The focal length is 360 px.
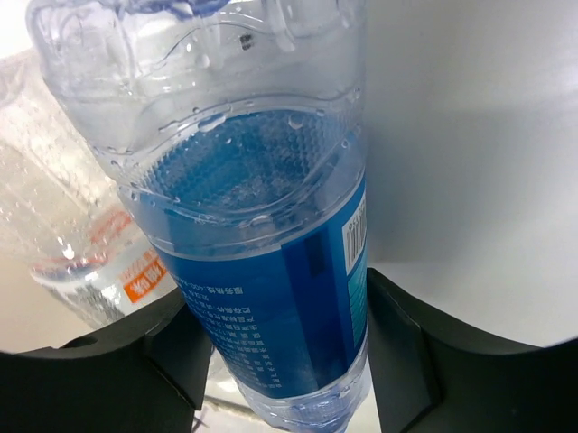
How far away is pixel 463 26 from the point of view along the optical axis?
8.3cm

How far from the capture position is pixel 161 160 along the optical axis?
0.076 meters

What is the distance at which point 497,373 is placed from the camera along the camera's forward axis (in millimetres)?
31

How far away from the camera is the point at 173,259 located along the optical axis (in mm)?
81

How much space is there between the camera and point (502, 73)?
0.086m

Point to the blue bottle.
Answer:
[262,271]

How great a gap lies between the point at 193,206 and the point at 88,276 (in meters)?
0.079

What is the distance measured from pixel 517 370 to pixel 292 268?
5.3 cm

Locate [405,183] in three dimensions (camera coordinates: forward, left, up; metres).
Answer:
(0.120, -0.037, 0.013)

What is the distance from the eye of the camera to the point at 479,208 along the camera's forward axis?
115 mm

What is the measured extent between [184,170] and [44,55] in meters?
0.116

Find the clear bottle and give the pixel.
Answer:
(77, 253)

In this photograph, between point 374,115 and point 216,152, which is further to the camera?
point 374,115

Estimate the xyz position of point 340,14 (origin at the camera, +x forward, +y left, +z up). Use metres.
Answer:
(0.093, -0.012, 0.054)

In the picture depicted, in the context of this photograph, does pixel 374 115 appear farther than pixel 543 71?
Yes

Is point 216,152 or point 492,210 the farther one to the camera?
point 492,210

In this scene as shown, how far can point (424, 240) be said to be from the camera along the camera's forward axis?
13.4 cm

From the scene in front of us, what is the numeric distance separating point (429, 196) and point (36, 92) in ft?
0.595

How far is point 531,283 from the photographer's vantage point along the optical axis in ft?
0.417
